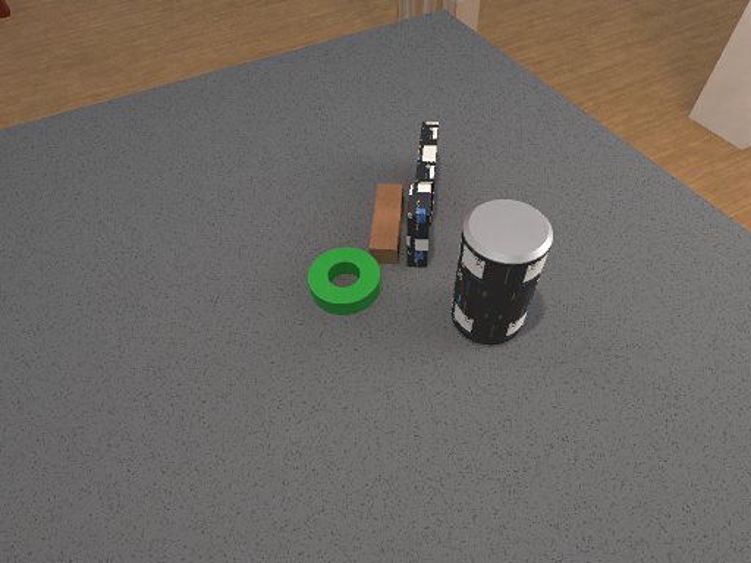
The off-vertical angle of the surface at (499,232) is 90 degrees.
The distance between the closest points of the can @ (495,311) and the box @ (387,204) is 7 cm.
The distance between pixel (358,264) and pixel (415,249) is 6 cm.
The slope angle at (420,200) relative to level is 0 degrees.
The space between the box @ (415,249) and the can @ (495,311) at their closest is 5 cm.
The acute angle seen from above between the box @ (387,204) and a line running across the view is 84 degrees.
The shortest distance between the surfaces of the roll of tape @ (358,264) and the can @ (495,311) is 7 cm.
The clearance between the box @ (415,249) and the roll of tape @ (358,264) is 3 cm.
